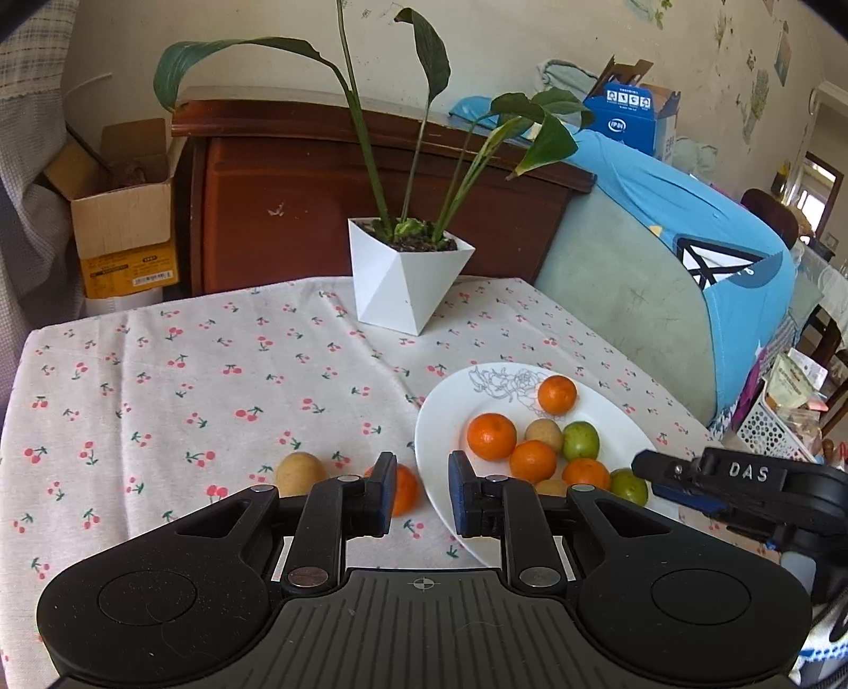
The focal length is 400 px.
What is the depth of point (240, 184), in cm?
26.9
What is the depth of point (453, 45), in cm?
58.7
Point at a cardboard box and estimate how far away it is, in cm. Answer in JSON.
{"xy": [125, 226], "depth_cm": 31.6}
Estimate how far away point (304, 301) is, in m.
0.350
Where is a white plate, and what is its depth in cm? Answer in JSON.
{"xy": [502, 388], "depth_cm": 30.2}
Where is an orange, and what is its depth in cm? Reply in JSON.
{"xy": [490, 436], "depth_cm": 23.5}
